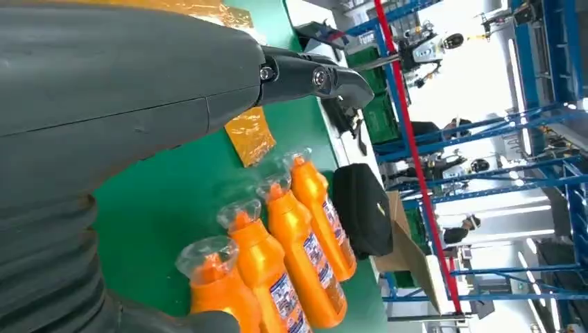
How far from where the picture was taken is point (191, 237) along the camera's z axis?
0.367 m

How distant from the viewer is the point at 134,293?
0.288 metres

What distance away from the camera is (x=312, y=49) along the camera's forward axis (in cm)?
93.8
